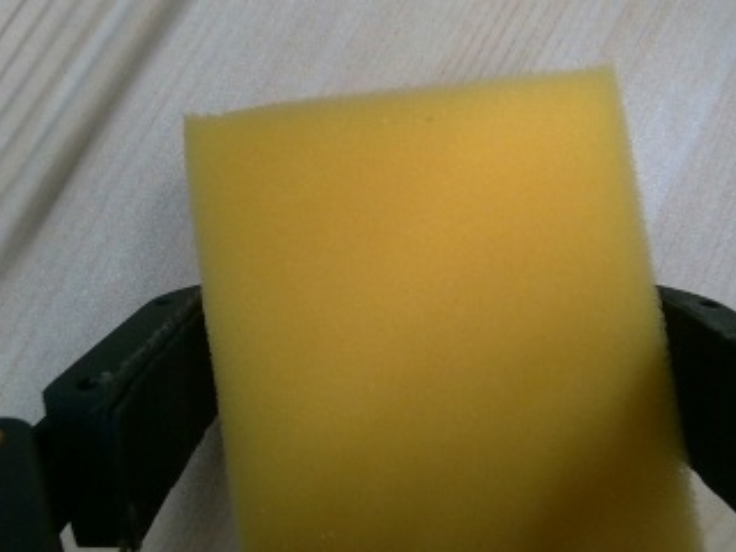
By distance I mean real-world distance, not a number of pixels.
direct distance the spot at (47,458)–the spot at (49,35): 8.7 centimeters
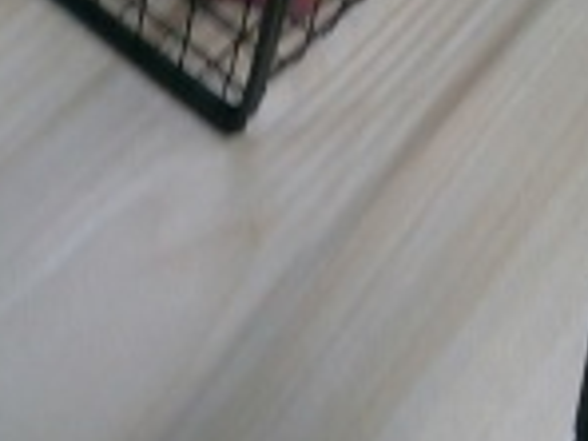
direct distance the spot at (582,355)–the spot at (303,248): 6.5 centimeters
